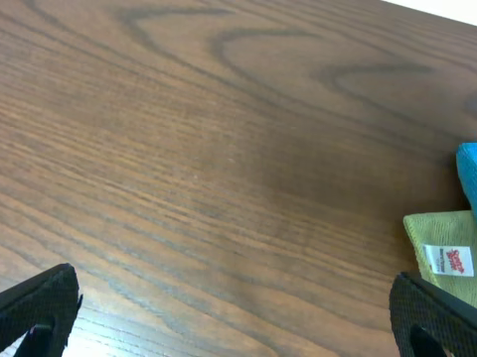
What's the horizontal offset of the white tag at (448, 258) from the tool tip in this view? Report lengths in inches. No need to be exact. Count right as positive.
6

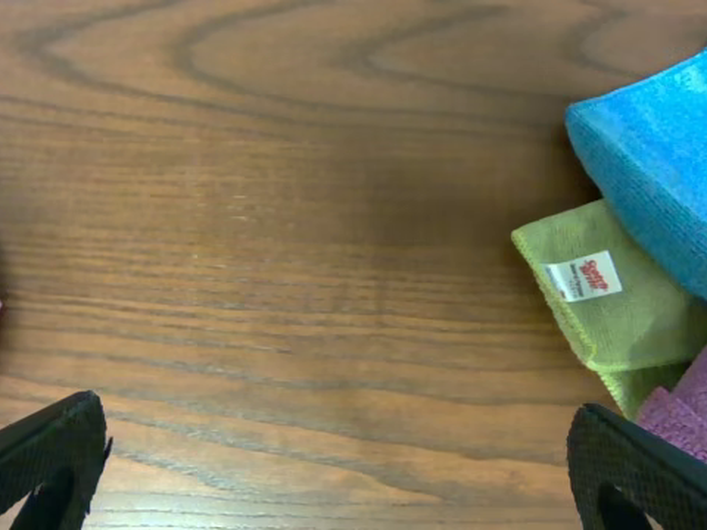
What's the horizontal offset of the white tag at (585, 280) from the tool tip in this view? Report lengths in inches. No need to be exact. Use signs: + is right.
5

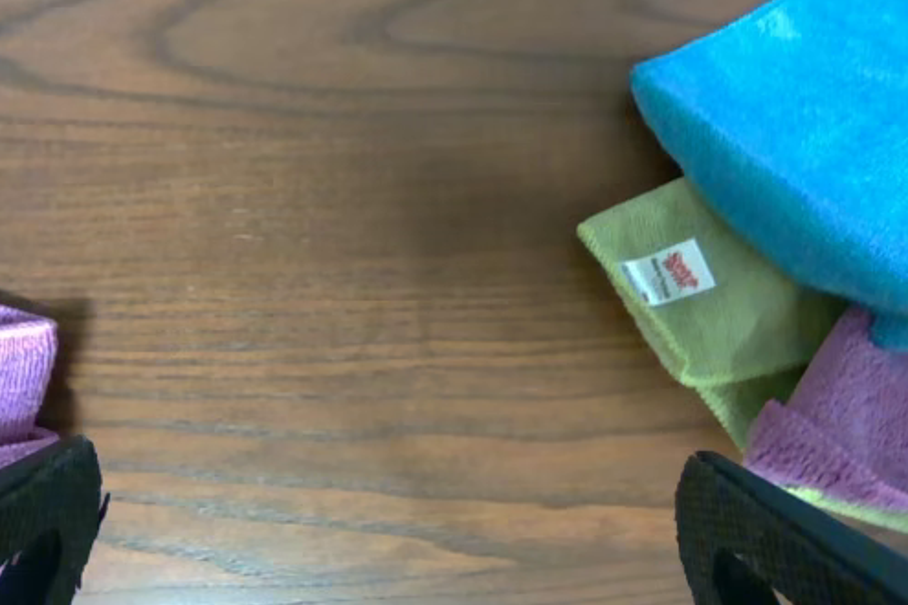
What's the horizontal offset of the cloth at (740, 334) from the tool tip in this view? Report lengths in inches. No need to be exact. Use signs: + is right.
6

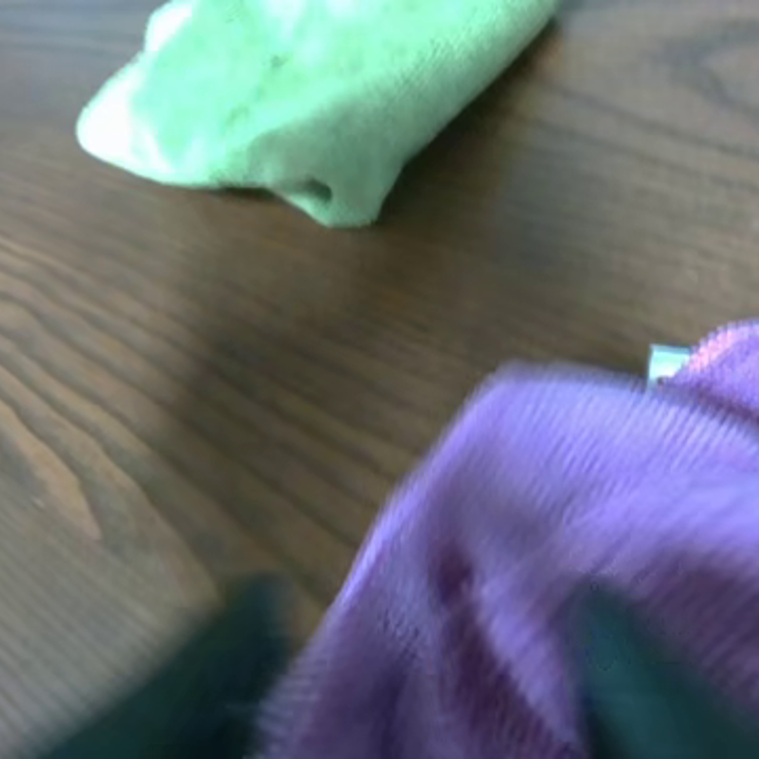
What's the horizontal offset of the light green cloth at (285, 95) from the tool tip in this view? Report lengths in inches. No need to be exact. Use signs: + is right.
-2

